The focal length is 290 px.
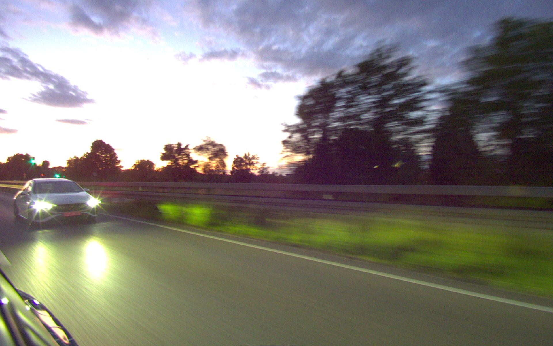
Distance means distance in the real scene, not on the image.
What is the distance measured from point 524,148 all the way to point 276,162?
1762cm

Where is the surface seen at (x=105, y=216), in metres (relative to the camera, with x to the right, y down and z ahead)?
(-6.24, 1.63, 10.74)

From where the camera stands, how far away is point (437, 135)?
65.5 feet

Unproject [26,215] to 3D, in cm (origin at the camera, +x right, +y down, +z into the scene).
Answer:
(-842, 144, 983)

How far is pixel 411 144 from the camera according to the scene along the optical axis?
19.0 m

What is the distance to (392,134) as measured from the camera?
19830mm

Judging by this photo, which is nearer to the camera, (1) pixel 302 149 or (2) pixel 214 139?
(1) pixel 302 149

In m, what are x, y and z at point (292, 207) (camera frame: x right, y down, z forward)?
(0.56, 0.93, 7.80)

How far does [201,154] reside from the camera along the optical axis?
35.2 m

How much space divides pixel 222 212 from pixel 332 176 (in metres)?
15.7

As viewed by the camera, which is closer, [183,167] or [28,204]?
[28,204]

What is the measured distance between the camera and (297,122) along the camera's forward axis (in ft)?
84.7

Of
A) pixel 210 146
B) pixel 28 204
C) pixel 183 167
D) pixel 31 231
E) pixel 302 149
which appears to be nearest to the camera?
pixel 31 231

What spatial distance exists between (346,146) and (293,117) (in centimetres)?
602

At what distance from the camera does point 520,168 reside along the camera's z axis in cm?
1691

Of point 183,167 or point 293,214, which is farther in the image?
point 183,167

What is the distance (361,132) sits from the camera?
67.5 ft

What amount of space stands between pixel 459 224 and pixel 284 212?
462 cm

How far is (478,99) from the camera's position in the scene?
16.7m

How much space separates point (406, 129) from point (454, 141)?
11.6 ft

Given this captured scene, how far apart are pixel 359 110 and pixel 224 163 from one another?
1729 cm

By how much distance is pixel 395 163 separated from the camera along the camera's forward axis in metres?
19.8

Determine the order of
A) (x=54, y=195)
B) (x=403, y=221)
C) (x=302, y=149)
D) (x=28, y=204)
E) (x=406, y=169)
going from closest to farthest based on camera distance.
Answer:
(x=403, y=221) → (x=28, y=204) → (x=54, y=195) → (x=406, y=169) → (x=302, y=149)
